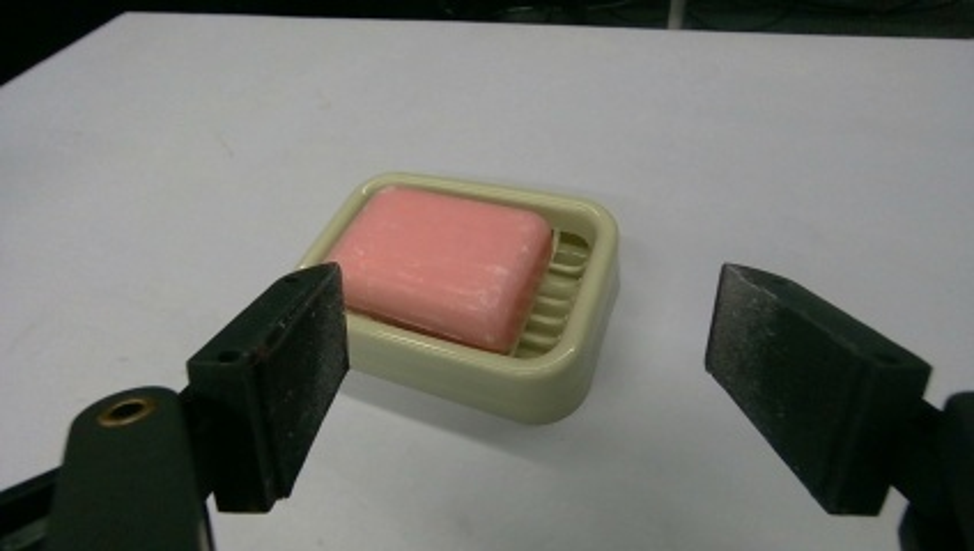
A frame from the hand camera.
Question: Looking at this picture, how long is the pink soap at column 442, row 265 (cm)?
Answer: close to 7.8 cm

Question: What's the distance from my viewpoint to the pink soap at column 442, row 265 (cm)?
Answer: Roughly 17.8 cm.

